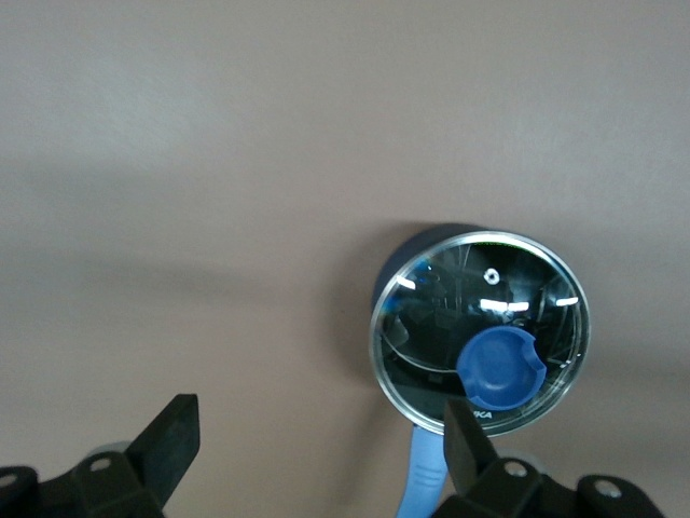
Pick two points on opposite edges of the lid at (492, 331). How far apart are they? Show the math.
Physical size ≈ 16.9 cm
Opposite edges: (371, 326), (588, 335)
Size in the image = √((588 − 371)² + (335 − 326)²) = 217 px
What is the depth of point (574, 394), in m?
0.43
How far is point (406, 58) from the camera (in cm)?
36.2
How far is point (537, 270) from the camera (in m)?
0.34
